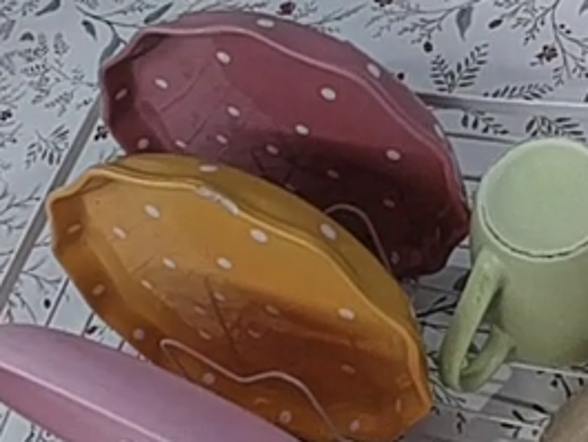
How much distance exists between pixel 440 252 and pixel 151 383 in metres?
0.173

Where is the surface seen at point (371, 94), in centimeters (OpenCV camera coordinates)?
(3.2, -5.2, 30.5)

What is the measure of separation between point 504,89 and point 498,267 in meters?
0.216

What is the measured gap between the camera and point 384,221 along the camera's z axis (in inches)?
14.49

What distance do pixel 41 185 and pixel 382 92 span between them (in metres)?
0.371

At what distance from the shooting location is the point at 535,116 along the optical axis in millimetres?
452

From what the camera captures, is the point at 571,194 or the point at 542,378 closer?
the point at 571,194

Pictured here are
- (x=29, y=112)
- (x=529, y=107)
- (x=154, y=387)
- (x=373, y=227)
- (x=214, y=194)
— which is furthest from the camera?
(x=29, y=112)

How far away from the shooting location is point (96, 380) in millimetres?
238

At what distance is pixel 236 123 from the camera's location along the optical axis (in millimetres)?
367

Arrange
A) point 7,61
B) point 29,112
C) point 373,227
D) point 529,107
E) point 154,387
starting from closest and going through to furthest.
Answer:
point 154,387 → point 373,227 → point 529,107 → point 29,112 → point 7,61

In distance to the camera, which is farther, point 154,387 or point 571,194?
point 571,194

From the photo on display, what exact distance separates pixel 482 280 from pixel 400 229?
0.266ft

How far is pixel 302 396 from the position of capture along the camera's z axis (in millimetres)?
358

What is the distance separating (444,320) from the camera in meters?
0.412

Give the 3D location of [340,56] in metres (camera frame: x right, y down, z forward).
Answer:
(0.019, -0.066, 0.299)

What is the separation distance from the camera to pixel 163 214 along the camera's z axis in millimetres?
315

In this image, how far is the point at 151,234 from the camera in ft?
1.099

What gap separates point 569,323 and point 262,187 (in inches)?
5.59

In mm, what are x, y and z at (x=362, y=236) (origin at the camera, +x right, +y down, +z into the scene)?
(35, 8, 380)

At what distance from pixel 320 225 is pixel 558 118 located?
0.781 feet

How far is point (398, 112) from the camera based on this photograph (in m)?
0.304

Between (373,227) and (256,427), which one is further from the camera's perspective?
(373,227)
